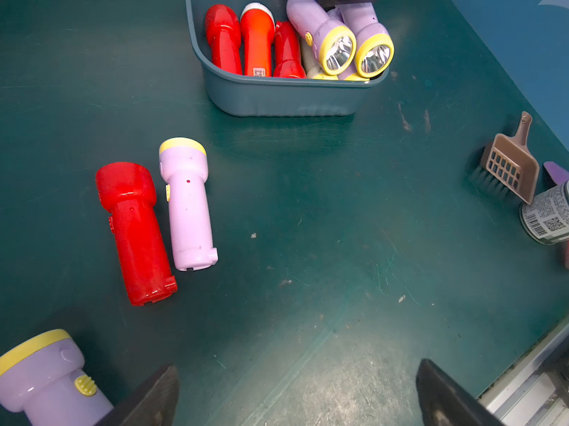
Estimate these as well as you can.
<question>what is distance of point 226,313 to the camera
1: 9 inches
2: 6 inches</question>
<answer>1</answer>
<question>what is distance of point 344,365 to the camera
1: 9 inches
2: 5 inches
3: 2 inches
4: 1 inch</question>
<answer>1</answer>
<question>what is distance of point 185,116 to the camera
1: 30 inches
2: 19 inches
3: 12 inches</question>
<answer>3</answer>
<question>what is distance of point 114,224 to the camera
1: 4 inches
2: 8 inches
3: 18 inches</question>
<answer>2</answer>
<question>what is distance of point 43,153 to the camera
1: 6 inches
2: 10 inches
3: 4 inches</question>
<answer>2</answer>
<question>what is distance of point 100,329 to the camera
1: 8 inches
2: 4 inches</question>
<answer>1</answer>
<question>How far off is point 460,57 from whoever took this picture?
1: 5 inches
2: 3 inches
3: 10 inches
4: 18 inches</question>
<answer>4</answer>
